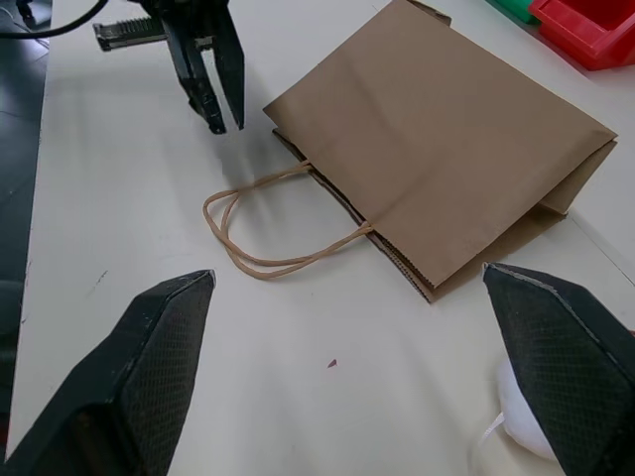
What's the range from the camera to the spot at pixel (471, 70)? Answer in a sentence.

The spot at pixel (471, 70) sits about 27.9 centimetres away.

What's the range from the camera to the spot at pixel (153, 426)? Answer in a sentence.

The spot at pixel (153, 426) sits about 6.5 centimetres away.

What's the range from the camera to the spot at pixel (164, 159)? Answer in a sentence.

The spot at pixel (164, 159) sits about 30.6 centimetres away.

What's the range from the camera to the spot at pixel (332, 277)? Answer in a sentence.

The spot at pixel (332, 277) sits about 25.5 centimetres away.

